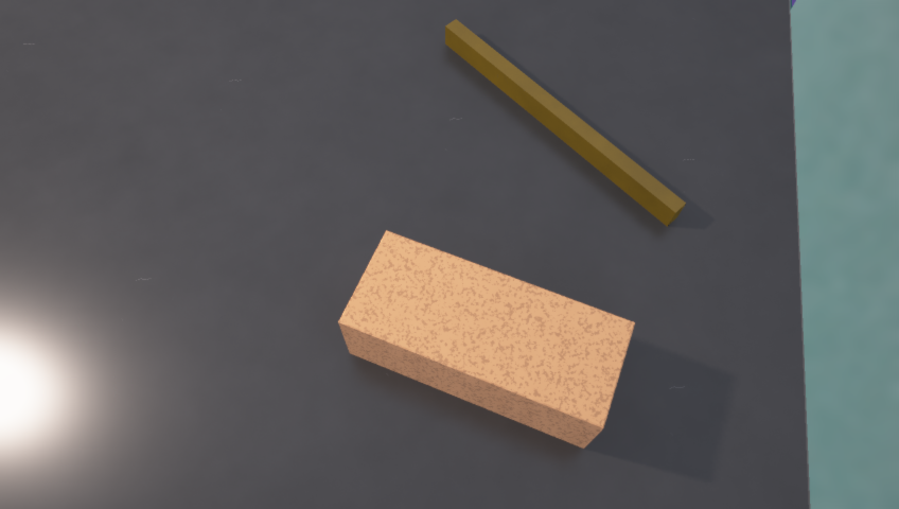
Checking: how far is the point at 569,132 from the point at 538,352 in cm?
20.6 cm.

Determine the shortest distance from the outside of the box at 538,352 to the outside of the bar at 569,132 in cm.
11.4 cm.

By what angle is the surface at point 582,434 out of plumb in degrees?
0°.

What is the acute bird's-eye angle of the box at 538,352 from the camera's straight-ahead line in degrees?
69°.

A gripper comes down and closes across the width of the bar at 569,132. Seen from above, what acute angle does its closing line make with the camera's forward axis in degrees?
48°.

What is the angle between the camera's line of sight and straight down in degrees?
27°.

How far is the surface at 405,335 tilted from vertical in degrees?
90°.

